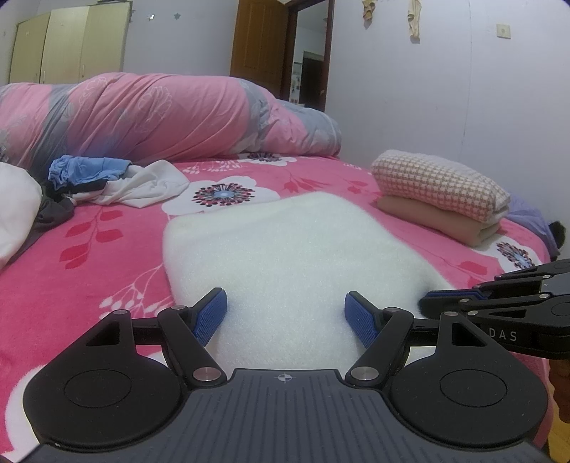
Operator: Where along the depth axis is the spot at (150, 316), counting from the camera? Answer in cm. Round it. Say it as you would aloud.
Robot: twenty-one centimetres
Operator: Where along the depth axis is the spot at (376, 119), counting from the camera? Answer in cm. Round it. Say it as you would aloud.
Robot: one hundred sixty-three centimetres
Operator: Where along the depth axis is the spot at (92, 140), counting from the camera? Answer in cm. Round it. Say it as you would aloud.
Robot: fifty centimetres
